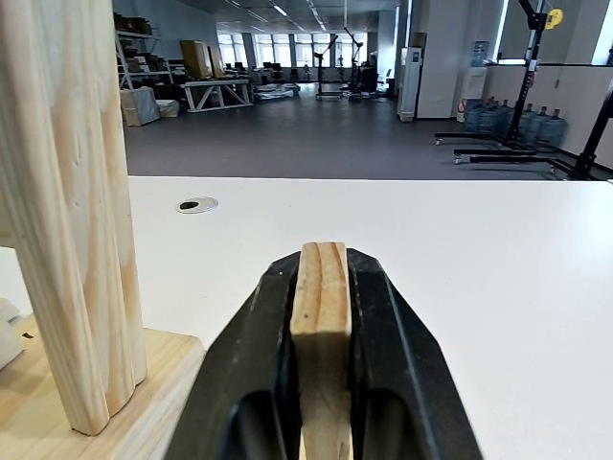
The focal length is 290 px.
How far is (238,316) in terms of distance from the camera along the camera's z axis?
6.0 cm

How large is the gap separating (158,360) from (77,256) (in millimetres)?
79

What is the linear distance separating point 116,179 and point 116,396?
88 millimetres

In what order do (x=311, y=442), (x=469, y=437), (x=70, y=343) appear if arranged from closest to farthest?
(x=469, y=437) < (x=311, y=442) < (x=70, y=343)

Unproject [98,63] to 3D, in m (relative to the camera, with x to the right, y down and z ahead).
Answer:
(-0.068, -0.055, 0.089)

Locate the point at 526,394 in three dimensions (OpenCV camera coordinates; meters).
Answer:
(0.127, 0.094, 0.179)

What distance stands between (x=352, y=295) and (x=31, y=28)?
0.323ft

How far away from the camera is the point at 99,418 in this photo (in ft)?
0.368

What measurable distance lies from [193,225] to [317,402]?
0.334 m

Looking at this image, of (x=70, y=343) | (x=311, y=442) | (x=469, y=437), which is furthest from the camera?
(x=70, y=343)

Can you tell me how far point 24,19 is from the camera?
6.5cm

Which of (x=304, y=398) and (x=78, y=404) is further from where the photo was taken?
(x=78, y=404)

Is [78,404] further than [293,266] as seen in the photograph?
Yes

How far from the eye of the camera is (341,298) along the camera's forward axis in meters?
0.062

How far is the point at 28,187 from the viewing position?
0.076 meters

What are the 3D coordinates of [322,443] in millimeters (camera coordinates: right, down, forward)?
(1, 46, 66)

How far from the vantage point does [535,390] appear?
0.180m

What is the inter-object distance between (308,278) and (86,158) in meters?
0.082

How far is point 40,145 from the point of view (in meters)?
0.075

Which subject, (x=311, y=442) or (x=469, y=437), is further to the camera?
(x=311, y=442)

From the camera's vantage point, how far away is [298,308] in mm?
61

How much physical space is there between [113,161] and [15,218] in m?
0.034

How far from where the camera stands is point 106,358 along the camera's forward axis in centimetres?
11.2
